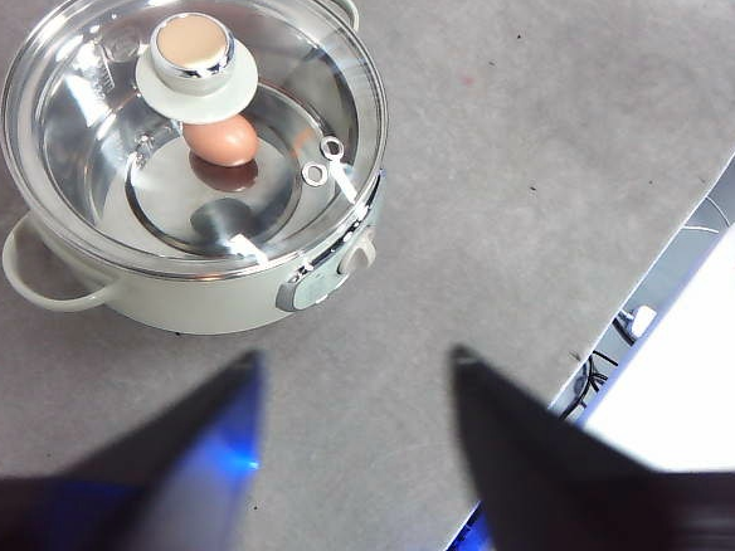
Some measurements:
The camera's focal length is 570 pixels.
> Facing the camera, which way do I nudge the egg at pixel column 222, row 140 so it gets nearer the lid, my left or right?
right
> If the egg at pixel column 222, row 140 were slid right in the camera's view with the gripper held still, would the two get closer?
yes
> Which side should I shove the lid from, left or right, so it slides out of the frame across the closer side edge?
right
